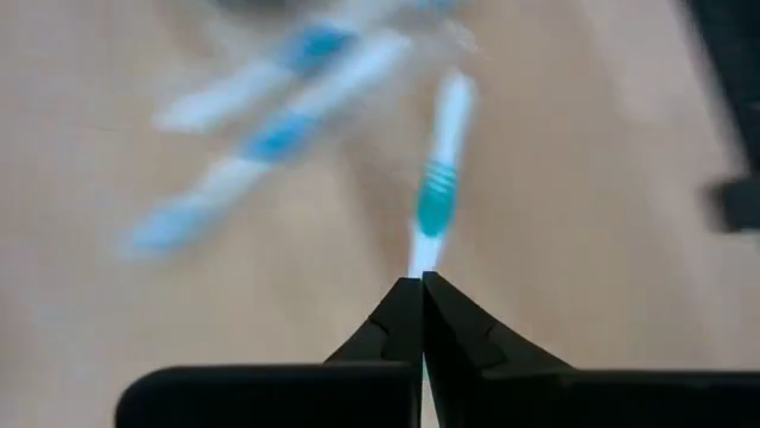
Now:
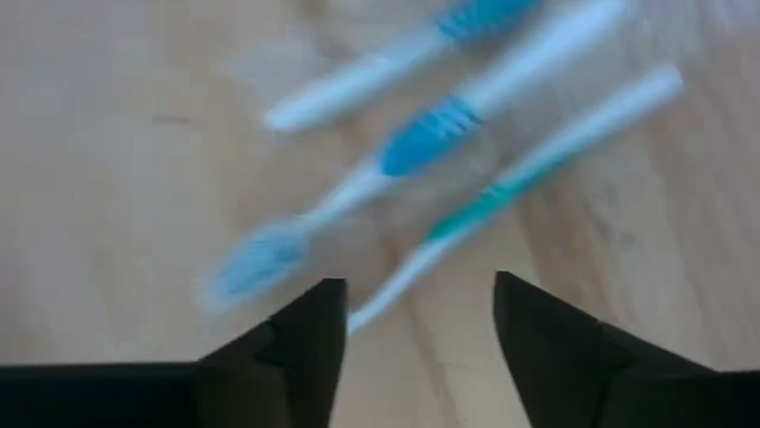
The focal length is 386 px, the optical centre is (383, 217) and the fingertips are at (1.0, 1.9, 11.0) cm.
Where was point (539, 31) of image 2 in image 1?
[349, 59]
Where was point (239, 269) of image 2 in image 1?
[155, 230]
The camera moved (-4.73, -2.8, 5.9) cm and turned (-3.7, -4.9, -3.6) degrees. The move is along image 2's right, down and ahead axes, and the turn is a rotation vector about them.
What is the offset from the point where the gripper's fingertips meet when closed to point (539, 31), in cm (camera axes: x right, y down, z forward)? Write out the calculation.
In image 1: (349, 59)
Lens distortion: small
With the camera's turn undone = (349, 59) rotated by (3.7, 4.9, 3.6) degrees = (393, 29)
Disparity in x = 393 - 539 = -146 px
Pixels from centre = 393 - 383 = 10 px
Depth = (focal length * move right - pixels from centre * move ahead) / disparity = (386 * (-4.73) - 10 * 5.9) / (-146) = (-1825.78 - 59) / (-146) = -1884.78 / (-146) = 12.9 cm
Right of the camera = (x - centre x) * depth / focal length = (539 - 383) * 12.9 / 386 = 5.2 cm
Down from the camera = (y - centre y) * depth / focal length = (31 - 217) * 12.9 / 386 = -6.2 cm
Offset = (right, down, depth) - fingertips = (5.2, -6.2, 12.9) - (1.0, 1.9, 11.0) = (4.2, -8.1, 1.9) cm
Would the fingertips close on that exact spot? no
